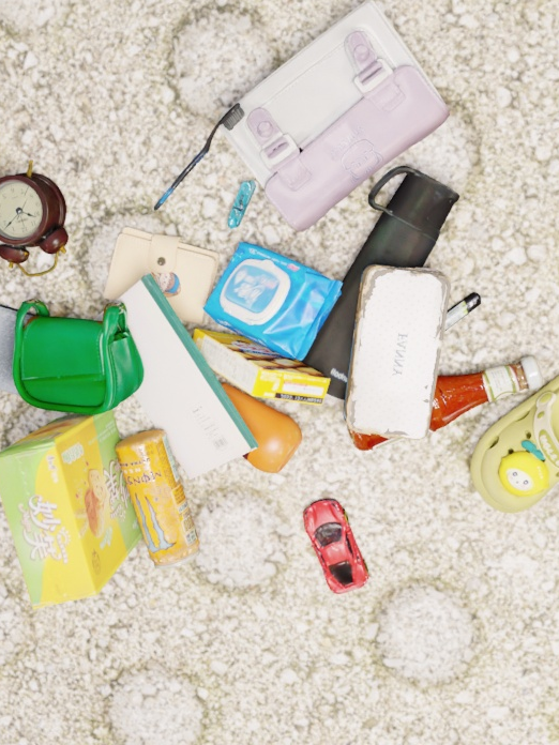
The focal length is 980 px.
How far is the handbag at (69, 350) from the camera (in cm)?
104.4
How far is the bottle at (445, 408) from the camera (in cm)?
103.2
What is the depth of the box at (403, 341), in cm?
97.2
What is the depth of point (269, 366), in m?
0.99
